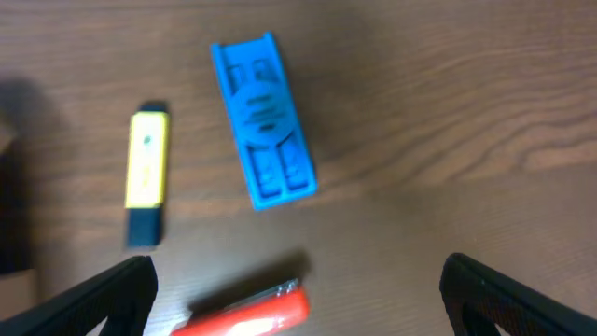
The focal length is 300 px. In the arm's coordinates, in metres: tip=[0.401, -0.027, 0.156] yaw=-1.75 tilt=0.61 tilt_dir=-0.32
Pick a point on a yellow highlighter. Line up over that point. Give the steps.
Yellow highlighter: pixel (150, 120)
Spot straight below the gripper: (276, 240)
Offset right in the image ≈ -0.105 m
Offset up in the image ≈ 0.095 m
Image right, in the arm's axes = (cos(yaw), sin(yaw)) = (cos(-1.75), sin(-1.75)) = (-0.178, -0.984)
Image up, in the arm's axes = (-sin(yaw), cos(yaw)) = (0.984, -0.178)
Move = offset right × image right + offset up × image up = -0.105 × (-0.178, -0.984) + 0.095 × (0.984, -0.178) = (0.112, 0.086) m
Goal = tip + move = (0.401, -0.027) + (0.112, 0.086) = (0.513, 0.059) m
Length of the move = √(0.112² + 0.086²) = 0.141 m
Lined up before the move (within 0.02 m)? 0.141 ≥ 0.02, so no
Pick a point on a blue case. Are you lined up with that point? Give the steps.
Blue case: pixel (249, 70)
Spot straight below the gripper: (276, 240)
Offset right in the image ≈ -0.027 m
Offset up in the image ≈ 0.145 m
Image right, in the arm's axes = (cos(yaw), sin(yaw)) = (cos(-1.75), sin(-1.75)) = (-0.178, -0.984)
Image up, in the arm's axes = (-sin(yaw), cos(yaw)) = (0.984, -0.178)
Move = offset right × image right + offset up × image up = -0.027 × (-0.178, -0.984) + 0.145 × (0.984, -0.178) = (0.147, 0.001) m
Goal = tip + move = (0.401, -0.027) + (0.147, 0.001) = (0.548, -0.026) m
Length of the move = √(0.147² + 0.001²) = 0.147 m
Lined up (within 0.02 m)? 0.147 ≥ 0.02, so no
